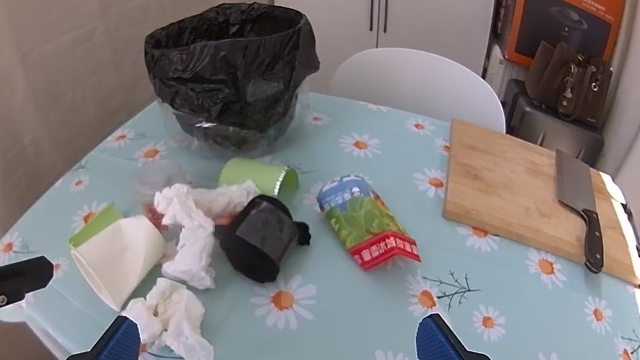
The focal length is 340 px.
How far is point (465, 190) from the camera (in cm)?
40.6
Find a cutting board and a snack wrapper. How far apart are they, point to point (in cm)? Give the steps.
Cutting board: at (502, 180), depth ≈ 41.5 cm
Snack wrapper: at (369, 230), depth ≈ 34.4 cm
Gap in the image plane ≈ 24.3 cm
Depth gap = 41.5 - 34.4 = 7.1 cm
Straight-line distance = sqrt(gap in the image plane^2 + depth gap^2) = sqrt(24.3^2 + 7.1^2) = 25.3 cm
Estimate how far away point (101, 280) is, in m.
0.307
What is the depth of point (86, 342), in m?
0.312
